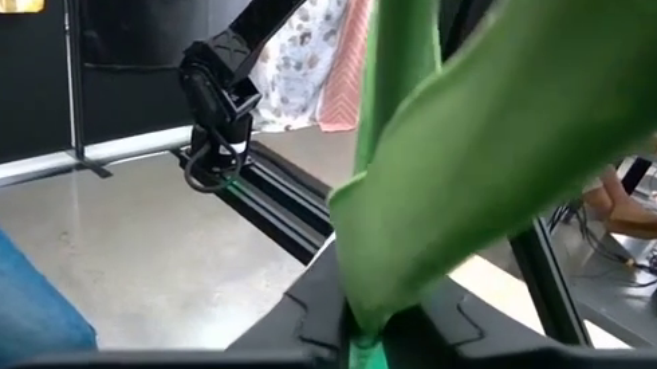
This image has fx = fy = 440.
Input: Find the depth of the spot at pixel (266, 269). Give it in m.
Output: Approximately 1.678 meters.
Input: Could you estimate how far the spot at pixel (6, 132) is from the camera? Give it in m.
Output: Approximately 1.745 meters.
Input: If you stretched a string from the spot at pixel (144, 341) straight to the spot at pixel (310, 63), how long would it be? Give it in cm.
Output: Approximately 204.5 centimeters.
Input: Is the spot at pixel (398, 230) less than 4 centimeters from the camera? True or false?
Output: False.
